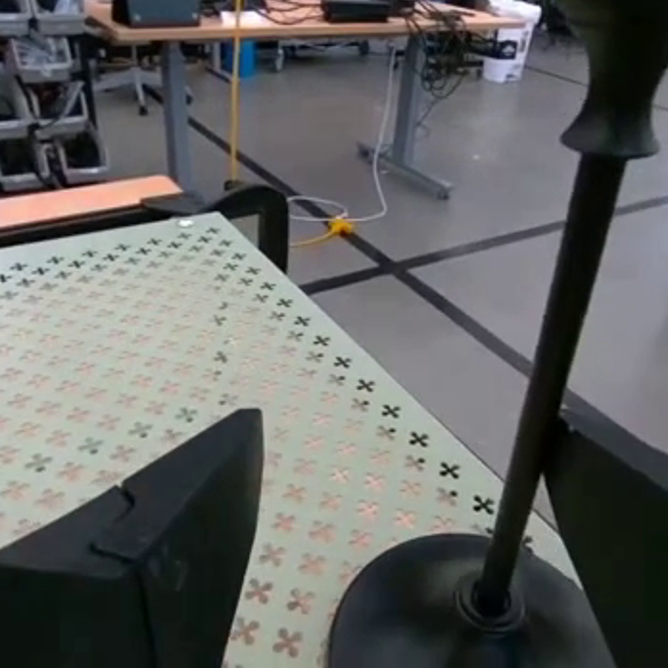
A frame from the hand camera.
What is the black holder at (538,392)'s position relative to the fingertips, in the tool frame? To get to the black holder at (538,392): 0.8 inches right, 0.4 inches up and 0.3 inches back.
